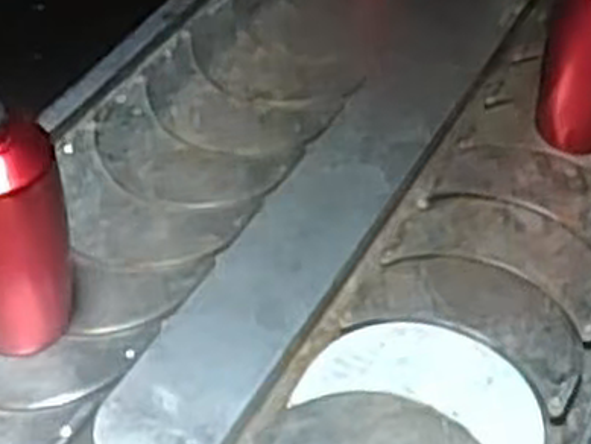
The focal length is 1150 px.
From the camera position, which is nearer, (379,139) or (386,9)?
(379,139)

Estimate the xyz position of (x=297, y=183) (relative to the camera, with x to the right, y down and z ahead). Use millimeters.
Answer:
(1, -33, 973)

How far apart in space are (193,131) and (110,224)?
0.131 meters

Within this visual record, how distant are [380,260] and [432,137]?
0.476ft

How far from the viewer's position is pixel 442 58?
109.4 cm

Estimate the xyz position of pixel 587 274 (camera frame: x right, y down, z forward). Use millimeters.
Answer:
(235, 42, 919)

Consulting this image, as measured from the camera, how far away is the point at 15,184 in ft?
2.449

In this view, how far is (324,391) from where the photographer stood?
0.837m

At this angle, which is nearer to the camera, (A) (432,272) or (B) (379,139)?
(A) (432,272)

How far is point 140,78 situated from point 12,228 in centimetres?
31.3

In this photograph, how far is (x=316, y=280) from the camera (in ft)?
2.884

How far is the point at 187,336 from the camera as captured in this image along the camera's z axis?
0.850m

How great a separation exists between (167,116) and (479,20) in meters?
0.327

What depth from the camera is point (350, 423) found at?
81.3 centimetres

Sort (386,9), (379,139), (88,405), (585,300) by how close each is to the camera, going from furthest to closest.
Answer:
(386,9), (379,139), (585,300), (88,405)

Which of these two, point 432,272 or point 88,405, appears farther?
point 432,272

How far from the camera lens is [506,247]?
0.940 metres

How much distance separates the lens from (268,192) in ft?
3.172

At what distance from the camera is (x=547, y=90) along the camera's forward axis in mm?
999

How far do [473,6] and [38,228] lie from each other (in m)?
0.548

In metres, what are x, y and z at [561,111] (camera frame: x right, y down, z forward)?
(0.234, -0.097, 1.001)

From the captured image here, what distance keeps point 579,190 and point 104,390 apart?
0.440 meters

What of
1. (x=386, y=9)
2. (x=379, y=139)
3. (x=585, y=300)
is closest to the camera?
(x=585, y=300)
